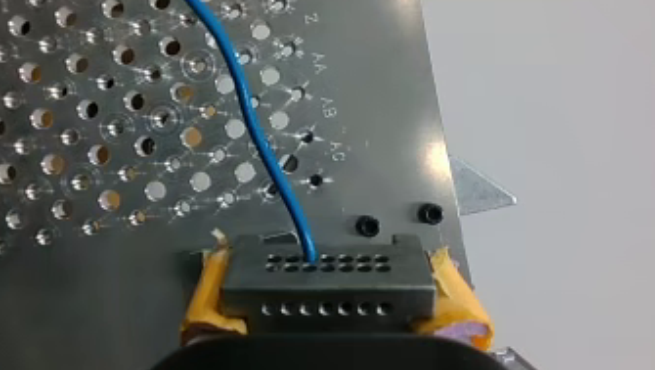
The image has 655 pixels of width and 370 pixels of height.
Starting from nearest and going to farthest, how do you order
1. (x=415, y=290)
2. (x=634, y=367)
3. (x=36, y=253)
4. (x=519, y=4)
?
1. (x=415, y=290)
2. (x=36, y=253)
3. (x=519, y=4)
4. (x=634, y=367)

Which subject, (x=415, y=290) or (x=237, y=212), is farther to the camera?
(x=237, y=212)

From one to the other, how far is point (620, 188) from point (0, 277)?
29.4 cm

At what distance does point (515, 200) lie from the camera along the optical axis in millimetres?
291

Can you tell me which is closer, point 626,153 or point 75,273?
point 75,273

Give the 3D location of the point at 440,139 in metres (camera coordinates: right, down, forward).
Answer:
(0.052, -0.020, 0.269)

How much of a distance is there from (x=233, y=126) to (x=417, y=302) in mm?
167

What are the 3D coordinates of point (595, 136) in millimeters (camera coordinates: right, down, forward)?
(131, -24, 293)

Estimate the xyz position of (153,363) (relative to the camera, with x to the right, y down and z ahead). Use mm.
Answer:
(-78, 79, 262)

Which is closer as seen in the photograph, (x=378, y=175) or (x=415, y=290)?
(x=415, y=290)

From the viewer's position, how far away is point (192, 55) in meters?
0.26

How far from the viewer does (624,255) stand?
0.30 meters

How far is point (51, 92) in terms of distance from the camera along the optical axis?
25.2 centimetres

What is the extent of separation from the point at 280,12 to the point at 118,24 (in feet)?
0.23

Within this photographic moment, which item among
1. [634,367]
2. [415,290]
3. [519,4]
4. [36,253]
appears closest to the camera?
[415,290]

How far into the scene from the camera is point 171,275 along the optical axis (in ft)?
0.85

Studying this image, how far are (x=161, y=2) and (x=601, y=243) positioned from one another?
0.24m

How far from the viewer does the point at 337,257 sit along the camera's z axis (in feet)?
0.39

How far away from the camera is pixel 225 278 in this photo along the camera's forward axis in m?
0.11

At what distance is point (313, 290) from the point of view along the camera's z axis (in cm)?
10.9

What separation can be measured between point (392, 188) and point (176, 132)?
99mm

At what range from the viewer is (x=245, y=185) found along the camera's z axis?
0.26m

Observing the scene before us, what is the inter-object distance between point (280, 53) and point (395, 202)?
0.277 ft
